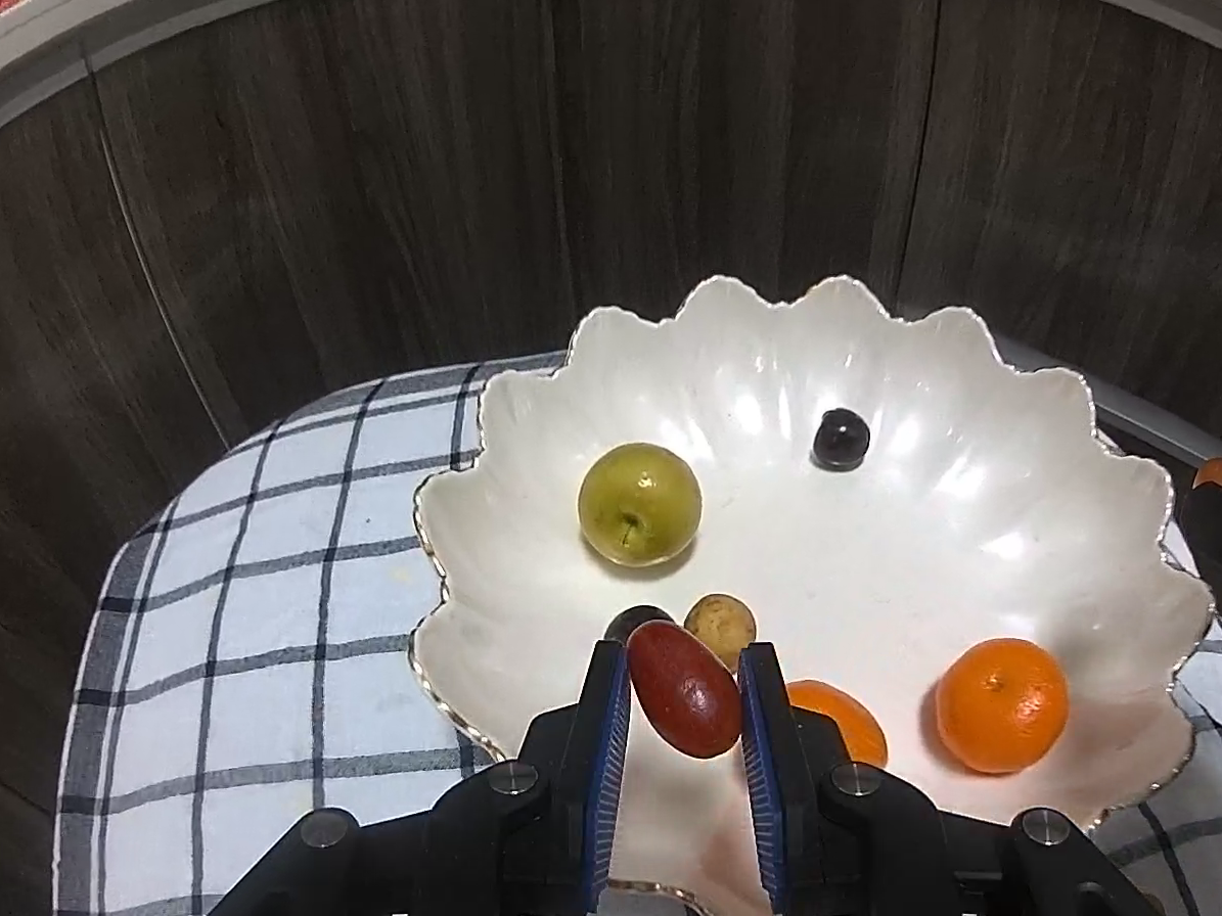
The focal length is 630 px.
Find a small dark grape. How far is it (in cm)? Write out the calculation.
Pixel: (841, 440)
Endpoints: (832, 469), (851, 411)
Size in pixels = √((851 - 832)² + (469 - 411)²) = 61 px
Physical size ≈ 2.9 cm
Depth = focal length · physical size / size in pixels = 630 · 2.9 / 61 = 30.0 cm
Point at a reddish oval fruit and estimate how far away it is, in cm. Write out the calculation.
Pixel: (687, 693)
Endpoints: (633, 632), (731, 746)
Size in pixels = √((731 - 633)² + (746 - 632)²) = 150 px
Physical size ≈ 2.9 cm
Depth = focal length · physical size / size in pixels = 630 · 2.9 / 150 = 12.2 cm
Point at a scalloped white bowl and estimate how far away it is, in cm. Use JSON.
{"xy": [988, 513], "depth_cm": 26.6}
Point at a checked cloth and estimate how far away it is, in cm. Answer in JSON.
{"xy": [243, 684], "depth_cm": 21.2}
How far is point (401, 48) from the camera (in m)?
0.386
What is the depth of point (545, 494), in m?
0.250
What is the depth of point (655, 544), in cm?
23.6
